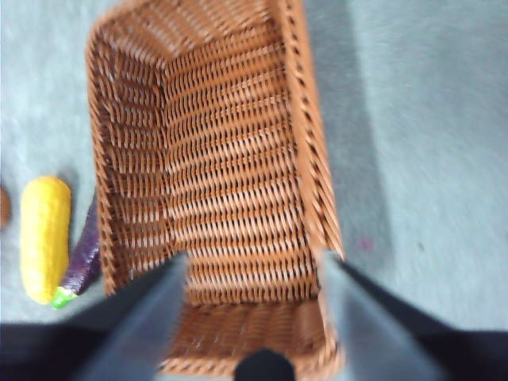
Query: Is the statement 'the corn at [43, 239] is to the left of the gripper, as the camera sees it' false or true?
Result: true
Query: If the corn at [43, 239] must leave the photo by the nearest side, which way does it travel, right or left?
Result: left
